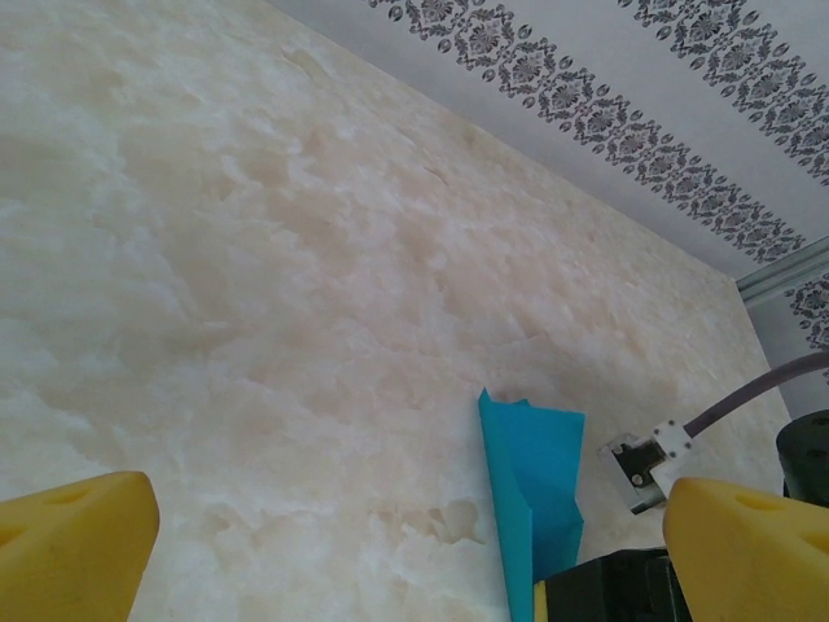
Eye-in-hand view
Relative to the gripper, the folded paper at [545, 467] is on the right.
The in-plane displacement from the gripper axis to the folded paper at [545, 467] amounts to 10.0 centimeters right and 19.1 centimeters down.
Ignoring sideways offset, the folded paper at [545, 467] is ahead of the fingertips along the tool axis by 21.7 centimeters.
